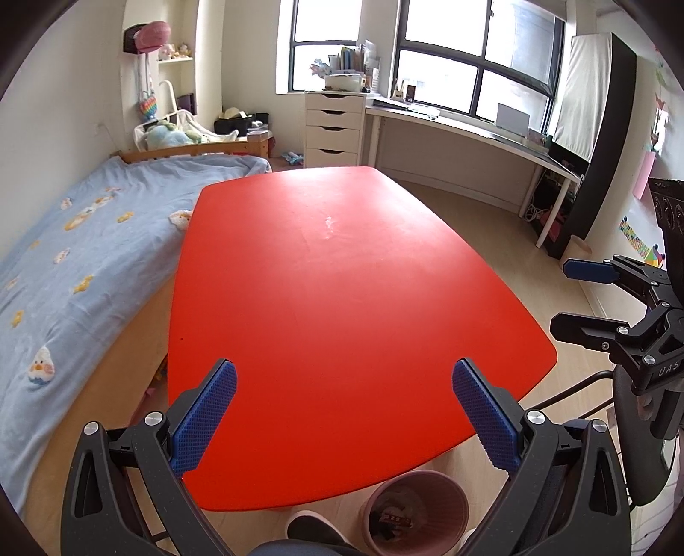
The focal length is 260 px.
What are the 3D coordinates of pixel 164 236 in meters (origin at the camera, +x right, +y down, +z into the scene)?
(-0.452, -0.133, 0.536)

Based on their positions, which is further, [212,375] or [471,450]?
[471,450]

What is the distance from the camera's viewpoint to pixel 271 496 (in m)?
0.173

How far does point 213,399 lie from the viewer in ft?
0.280

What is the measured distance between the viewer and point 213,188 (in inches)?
23.82

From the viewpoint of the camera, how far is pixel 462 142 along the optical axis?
63.81 inches

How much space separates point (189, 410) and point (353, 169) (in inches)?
30.38

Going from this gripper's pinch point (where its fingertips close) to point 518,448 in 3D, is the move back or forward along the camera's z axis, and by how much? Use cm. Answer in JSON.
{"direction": "back", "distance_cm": 7.4}

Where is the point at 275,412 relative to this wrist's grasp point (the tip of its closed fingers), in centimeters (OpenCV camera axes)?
(-6.9, 8.7, 10.5)

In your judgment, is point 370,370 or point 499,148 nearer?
point 370,370

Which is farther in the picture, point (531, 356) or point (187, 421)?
point (531, 356)

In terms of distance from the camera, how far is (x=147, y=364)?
52.7cm

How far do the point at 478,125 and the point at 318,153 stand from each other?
1245 millimetres

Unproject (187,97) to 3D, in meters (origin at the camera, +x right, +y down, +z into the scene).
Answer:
(-1.144, -1.390, 1.258)

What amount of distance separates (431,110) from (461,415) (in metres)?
1.768

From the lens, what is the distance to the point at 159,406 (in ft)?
1.995

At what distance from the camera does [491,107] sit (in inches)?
58.80

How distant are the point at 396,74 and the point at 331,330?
213.4 centimetres

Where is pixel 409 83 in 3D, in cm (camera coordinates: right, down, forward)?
(50.4, -162.1, 156.0)

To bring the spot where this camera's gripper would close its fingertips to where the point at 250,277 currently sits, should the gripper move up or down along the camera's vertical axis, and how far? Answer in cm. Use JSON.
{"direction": "up", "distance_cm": 5.2}

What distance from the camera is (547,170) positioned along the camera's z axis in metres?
1.465

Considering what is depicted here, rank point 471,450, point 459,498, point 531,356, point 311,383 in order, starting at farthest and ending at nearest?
1. point 471,450
2. point 459,498
3. point 531,356
4. point 311,383

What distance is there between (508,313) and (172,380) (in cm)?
47.1

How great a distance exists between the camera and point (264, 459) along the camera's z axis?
199mm

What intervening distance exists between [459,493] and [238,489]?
0.429 m

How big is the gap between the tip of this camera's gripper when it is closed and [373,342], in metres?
0.183

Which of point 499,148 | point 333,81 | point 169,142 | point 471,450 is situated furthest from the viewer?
point 499,148
